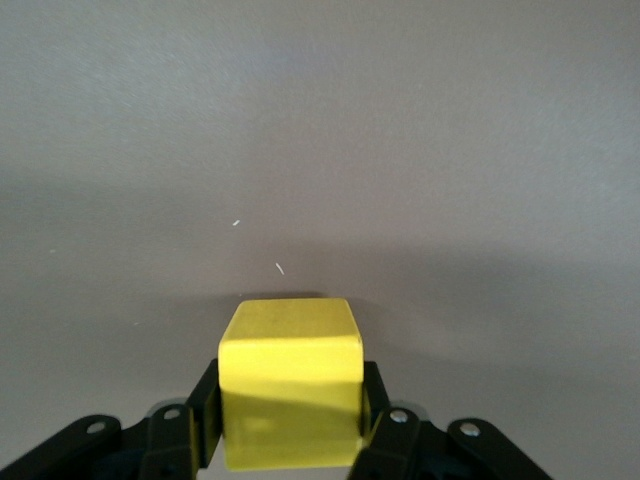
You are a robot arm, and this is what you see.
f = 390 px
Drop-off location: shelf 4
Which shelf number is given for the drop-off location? shelf 4
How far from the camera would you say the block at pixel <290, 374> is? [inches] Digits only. 5
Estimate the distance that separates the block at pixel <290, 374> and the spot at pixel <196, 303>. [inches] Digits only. 3
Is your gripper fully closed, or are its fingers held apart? Your gripper is partly open, with its fingers held apart by something between them.
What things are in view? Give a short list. yellow block, black gripper fingers, grey surface, small pale specks
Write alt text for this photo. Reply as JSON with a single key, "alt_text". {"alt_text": "A yellow block between two black gripper fingers, above a plain grey surface with a few tiny pale specks."}
